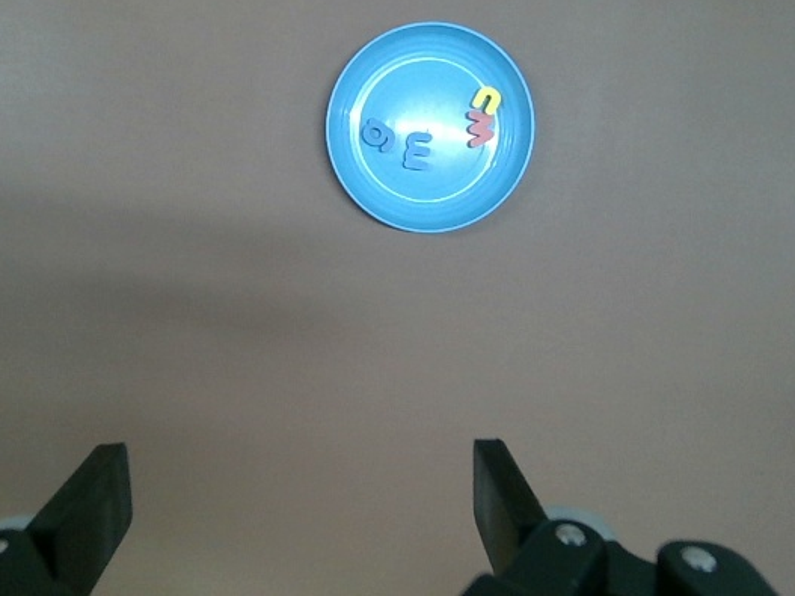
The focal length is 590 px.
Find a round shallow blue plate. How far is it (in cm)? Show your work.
Location: (430, 129)
Endpoints: (429, 23), (429, 231)
Span in the image = 231 - 23 = 208 px
Physical span ~ 19.5 cm
Distance = focal length * physical span / span in the image = 590 * 19.5 / 208 = 55.3 cm
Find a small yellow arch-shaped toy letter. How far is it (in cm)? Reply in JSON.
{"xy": [486, 94], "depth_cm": 55.8}
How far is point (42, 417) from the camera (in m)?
0.613
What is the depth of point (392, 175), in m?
0.572
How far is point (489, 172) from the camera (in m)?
0.565
